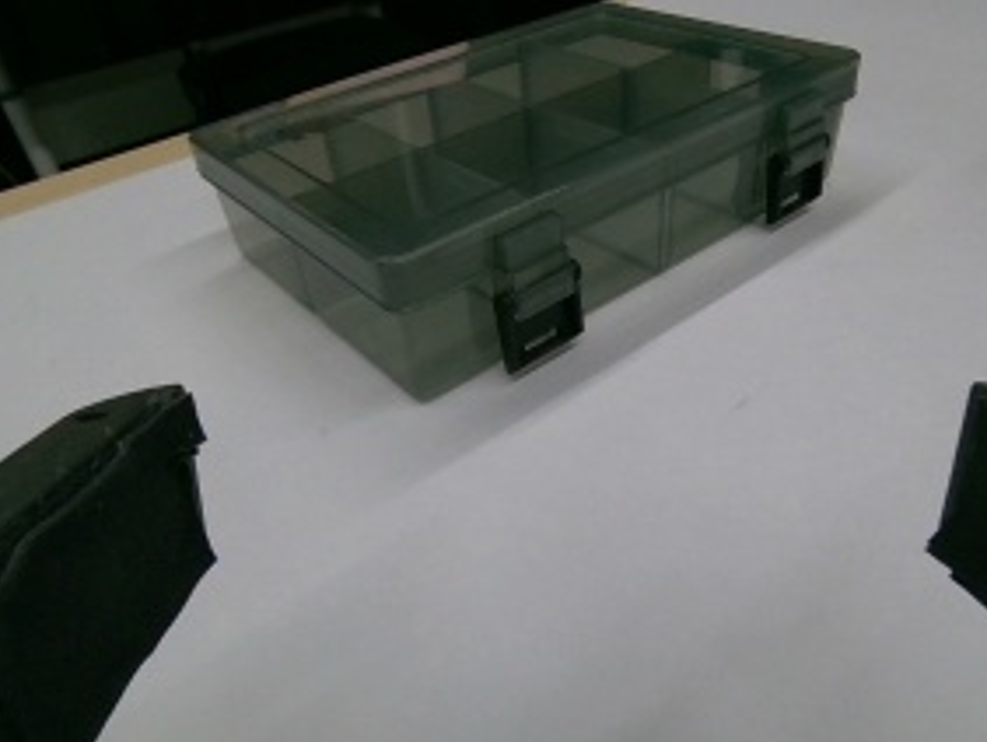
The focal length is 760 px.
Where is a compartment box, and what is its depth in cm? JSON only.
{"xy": [575, 169], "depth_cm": 21.2}
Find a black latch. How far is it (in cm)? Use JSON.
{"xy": [537, 295], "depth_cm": 20.4}
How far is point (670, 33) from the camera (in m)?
0.31
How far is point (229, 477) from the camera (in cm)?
19.7
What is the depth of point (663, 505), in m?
0.18
